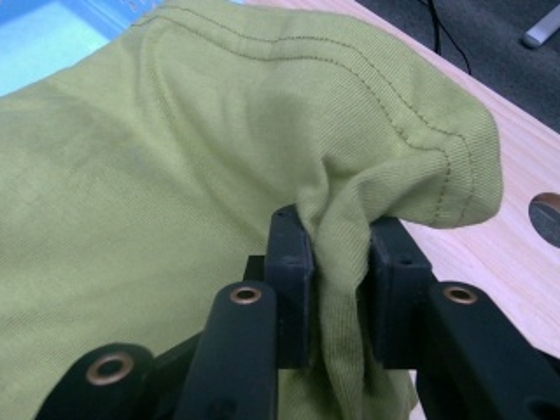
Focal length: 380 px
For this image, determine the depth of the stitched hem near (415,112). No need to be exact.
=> around 4 inches
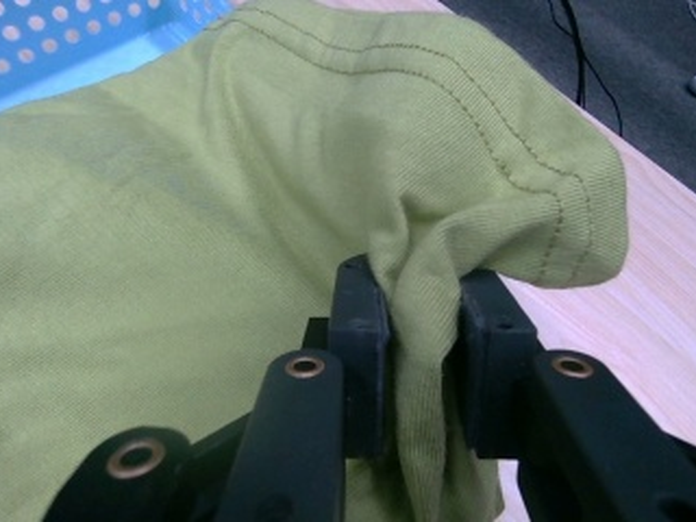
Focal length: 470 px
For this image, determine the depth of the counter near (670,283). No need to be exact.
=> around 12 inches
